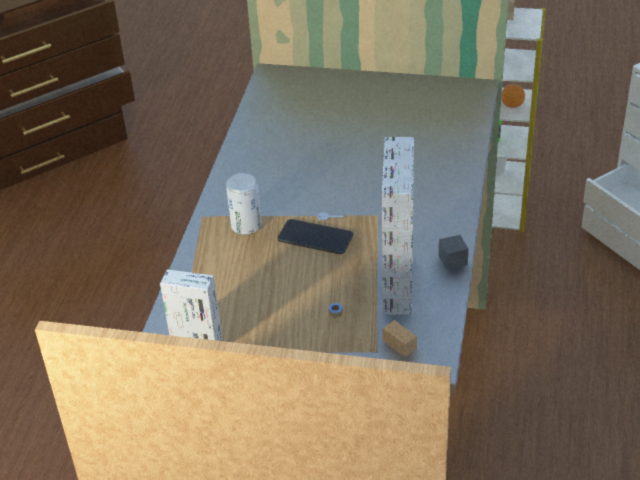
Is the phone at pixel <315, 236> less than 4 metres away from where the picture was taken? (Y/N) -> Y
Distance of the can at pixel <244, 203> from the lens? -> 2.42 metres
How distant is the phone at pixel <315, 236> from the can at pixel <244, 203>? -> 0.17 metres
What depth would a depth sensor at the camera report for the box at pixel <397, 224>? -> 2.12 metres
